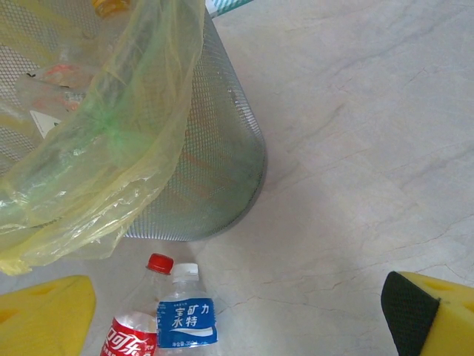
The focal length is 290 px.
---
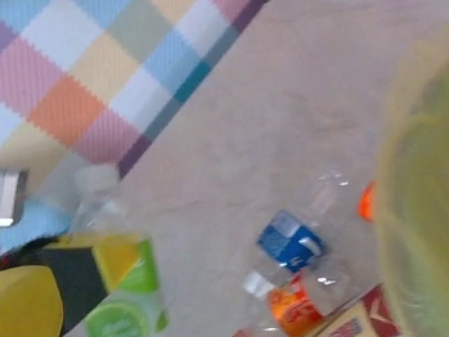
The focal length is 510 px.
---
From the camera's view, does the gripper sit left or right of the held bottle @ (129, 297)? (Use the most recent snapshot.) right
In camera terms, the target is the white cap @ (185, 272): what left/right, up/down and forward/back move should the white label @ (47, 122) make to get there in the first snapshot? right by 9.1 cm, down by 15.6 cm, forward by 11.8 cm
